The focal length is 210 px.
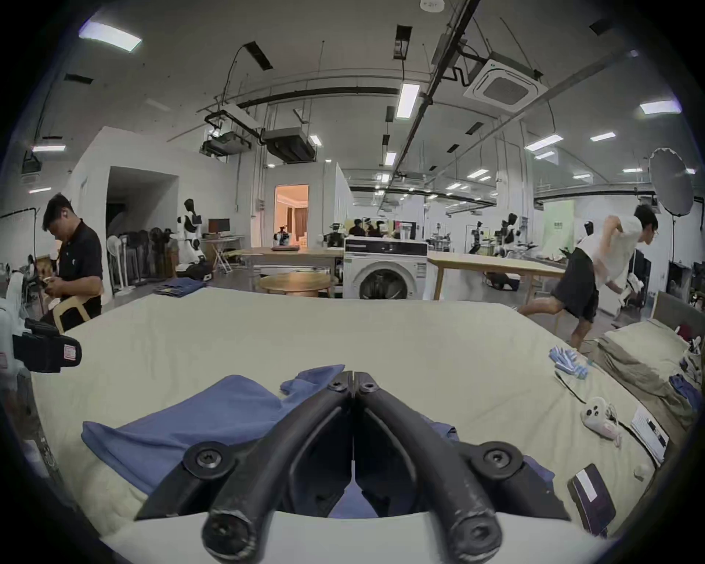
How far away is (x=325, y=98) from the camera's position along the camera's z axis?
4.686 metres

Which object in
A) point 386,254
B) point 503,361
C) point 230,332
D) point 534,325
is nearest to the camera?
point 503,361

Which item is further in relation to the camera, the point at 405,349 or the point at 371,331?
the point at 371,331

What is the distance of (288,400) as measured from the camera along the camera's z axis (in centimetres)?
33.5

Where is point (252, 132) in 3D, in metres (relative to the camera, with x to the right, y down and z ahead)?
(-2.627, -3.929, 4.145)

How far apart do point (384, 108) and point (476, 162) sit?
415.0cm

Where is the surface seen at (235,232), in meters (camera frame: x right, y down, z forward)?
(-3.503, -1.471, 5.520)

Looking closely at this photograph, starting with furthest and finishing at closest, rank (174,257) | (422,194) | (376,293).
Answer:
1. (422,194)
2. (174,257)
3. (376,293)

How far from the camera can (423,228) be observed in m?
7.421

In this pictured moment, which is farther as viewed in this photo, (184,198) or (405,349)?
(184,198)

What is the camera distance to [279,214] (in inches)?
252.19

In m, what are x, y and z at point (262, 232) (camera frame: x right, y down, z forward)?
(-2.903, -1.581, 6.207)

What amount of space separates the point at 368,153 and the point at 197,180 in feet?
21.794

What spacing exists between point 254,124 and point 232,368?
5.156 m

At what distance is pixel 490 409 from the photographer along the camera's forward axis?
0.306 m

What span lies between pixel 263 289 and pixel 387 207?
23.785 feet

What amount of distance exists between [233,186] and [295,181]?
1.923 metres

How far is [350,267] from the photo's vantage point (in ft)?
4.657

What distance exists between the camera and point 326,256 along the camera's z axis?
57.40 inches

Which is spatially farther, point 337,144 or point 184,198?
point 337,144

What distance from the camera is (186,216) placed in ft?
9.068

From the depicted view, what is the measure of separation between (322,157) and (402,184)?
3.644 m

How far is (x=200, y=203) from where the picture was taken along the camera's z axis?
411.8cm
